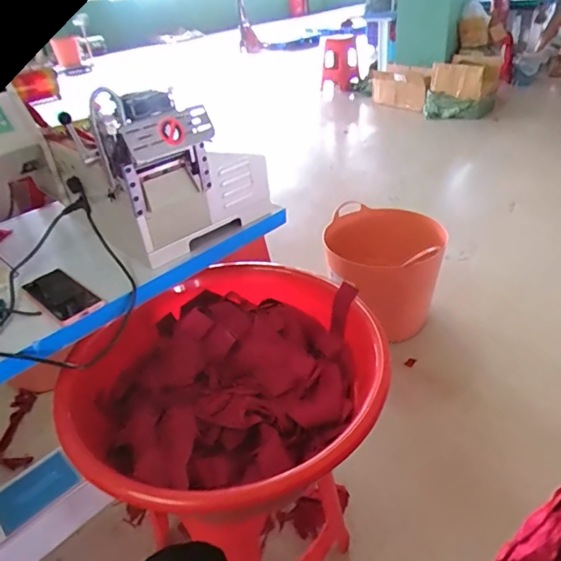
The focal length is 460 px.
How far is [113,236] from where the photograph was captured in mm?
899

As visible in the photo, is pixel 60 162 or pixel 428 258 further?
pixel 428 258

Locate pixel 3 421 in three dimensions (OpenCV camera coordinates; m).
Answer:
(-0.897, 0.455, 1.490)

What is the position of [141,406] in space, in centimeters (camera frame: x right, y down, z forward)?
(-24.1, 21.7, 79.8)

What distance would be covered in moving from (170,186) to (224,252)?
0.19 metres

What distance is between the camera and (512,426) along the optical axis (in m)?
1.46

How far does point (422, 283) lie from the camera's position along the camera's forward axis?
59.54 inches

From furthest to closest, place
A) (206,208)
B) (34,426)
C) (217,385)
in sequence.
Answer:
1. (34,426)
2. (206,208)
3. (217,385)

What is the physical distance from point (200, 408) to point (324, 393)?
0.21 metres

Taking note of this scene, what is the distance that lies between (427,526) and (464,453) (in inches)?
10.40

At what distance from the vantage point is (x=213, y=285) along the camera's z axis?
979 mm

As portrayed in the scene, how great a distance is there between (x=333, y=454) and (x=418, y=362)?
1.08 metres

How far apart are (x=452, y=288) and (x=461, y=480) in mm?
800

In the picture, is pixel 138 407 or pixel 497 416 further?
pixel 497 416

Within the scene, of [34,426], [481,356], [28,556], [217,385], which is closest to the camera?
[217,385]

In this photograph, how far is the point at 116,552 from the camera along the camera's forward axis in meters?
1.16

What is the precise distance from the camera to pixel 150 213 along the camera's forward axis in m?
0.76

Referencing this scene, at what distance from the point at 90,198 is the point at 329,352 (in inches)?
21.30

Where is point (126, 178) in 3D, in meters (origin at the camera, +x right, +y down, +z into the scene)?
(-0.242, -0.161, 0.727)

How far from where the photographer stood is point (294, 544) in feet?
3.76

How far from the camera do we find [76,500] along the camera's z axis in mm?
996

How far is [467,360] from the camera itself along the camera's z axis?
1.64 m

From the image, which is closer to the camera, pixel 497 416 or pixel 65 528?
pixel 65 528
